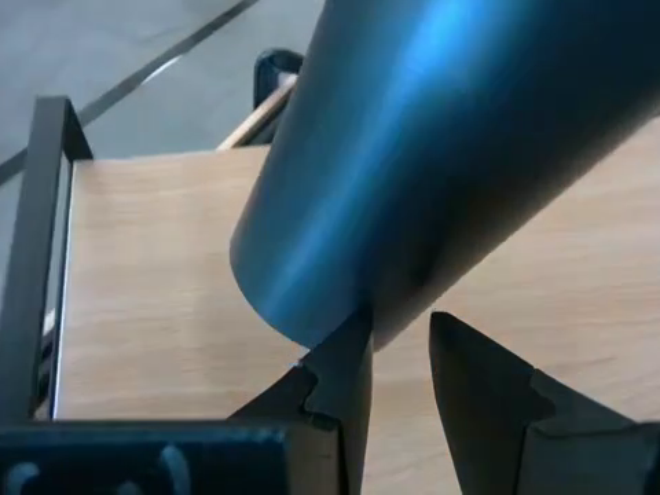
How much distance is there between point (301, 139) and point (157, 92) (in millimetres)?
2007

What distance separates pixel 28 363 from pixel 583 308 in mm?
204

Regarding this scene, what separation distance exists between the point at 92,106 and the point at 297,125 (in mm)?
2002

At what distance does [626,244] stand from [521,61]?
0.649 ft

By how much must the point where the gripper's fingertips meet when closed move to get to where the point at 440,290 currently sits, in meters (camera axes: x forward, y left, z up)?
(0.000, -0.010, 0.010)

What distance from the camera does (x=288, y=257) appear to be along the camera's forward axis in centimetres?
10.7

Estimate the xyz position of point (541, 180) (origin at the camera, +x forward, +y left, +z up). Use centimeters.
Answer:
(8.0, -3.9, 1.2)

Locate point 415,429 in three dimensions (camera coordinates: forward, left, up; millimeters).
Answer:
(151, -30, -63)

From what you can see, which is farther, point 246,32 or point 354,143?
point 246,32

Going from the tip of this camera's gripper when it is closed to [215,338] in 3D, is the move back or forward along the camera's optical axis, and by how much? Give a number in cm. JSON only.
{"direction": "forward", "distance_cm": 5.7}

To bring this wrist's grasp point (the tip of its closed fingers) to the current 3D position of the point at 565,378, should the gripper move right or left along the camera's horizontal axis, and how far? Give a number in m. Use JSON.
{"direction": "right", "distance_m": 0.075}

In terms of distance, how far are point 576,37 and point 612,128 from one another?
0.020 metres

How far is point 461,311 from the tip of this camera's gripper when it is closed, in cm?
8.3

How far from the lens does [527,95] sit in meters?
0.067

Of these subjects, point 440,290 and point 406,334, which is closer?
point 440,290

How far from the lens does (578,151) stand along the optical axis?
0.245 feet

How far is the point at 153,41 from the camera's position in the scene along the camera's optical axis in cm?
209.1

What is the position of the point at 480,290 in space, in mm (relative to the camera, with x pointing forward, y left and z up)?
(190, -66, -19)

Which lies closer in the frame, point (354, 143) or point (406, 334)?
point (354, 143)

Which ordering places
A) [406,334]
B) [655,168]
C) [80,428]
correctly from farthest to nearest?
[655,168], [406,334], [80,428]

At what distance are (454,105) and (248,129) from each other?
399 millimetres

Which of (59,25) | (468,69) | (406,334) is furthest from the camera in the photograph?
(59,25)

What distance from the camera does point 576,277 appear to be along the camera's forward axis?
20.0 centimetres

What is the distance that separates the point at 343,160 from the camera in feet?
0.286

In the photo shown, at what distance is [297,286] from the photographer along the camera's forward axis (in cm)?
10.9

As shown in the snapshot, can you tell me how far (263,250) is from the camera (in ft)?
0.370

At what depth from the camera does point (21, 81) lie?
1.851 meters
